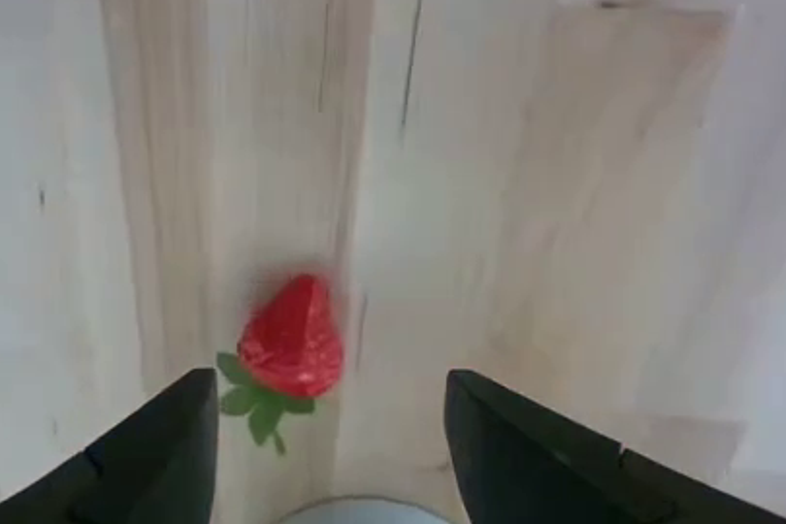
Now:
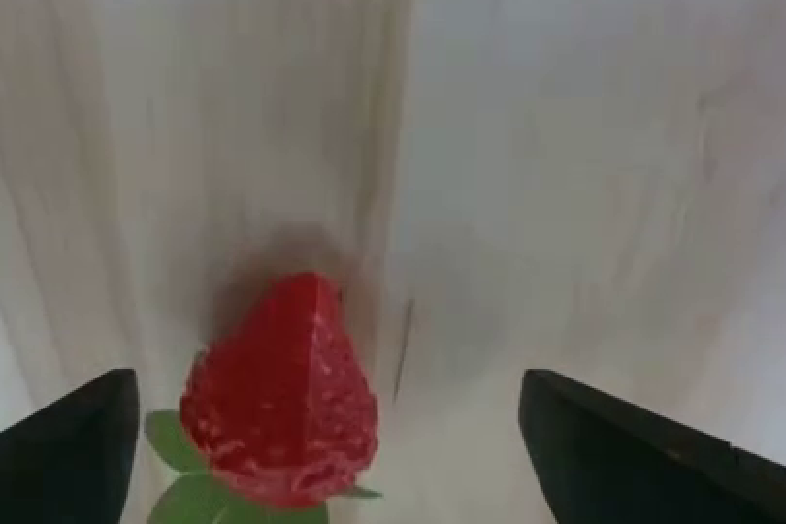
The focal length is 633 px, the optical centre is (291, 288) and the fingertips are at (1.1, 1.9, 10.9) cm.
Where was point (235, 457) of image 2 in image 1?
[266, 362]
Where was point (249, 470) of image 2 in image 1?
[273, 368]
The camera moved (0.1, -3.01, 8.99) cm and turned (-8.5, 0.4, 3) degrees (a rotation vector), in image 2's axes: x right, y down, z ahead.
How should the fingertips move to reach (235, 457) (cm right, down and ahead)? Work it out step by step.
Same point in image 1: (266, 362)
Lens distortion: small
Corrected for the turn = (266, 362) rotated by (8.5, -0.4, -3) degrees = (263, 269)
Parallax in y = 269 - 457 = -188 px
Pixels from centre = 269 - 288 = -19 px
Depth = (focal length × move down - pixels from centre × move ahead) / parallax = (633 × (-3.01) - (-19) × 8.99) / (-188) = (-1905.33 - (-170.81)) / (-188) = -1734.52 / (-188) = 9.2 cm
Right of the camera = (x - centre x) × depth / focal length = (235 - 291) × 9.2 / 633 = -0.8 cm
Down from the camera = (y - centre y) × depth / focal length = (457 - 288) × 9.2 / 633 = 2.5 cm
Offset = (right, down, depth) - fingertips = (-0.8, 2.5, 9.2) - (1.1, 1.9, 10.9) = (-1.9, 0.6, -1.7) cm
Between the fingers? yes
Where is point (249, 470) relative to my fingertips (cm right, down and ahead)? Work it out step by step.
Same point in image 1: (273, 368)
Lens distortion: small
Corrected for the turn = (273, 368) rotated by (8.5, -0.4, -3) degrees = (270, 275)
Parallax in y = 275 - 470 = -195 px
Pixels from centre = 275 - 288 = -13 px
Depth = (focal length × move down - pixels from centre × move ahead) / parallax = (633 × (-3.01) - (-13) × 8.99) / (-195) = (-1905.33 - (-116.87)) / (-195) = -1788.46 / (-195) = 9.2 cm
Right of the camera = (x - centre x) × depth / focal length = (249 - 291) × 9.2 / 633 = -0.6 cm
Down from the camera = (y - centre y) × depth / focal length = (470 - 288) × 9.2 / 633 = 2.6 cm
Offset = (right, down, depth) - fingertips = (-0.6, 2.6, 9.2) - (1.1, 1.9, 10.9) = (-1.7, 0.7, -1.7) cm
Between the fingers? yes
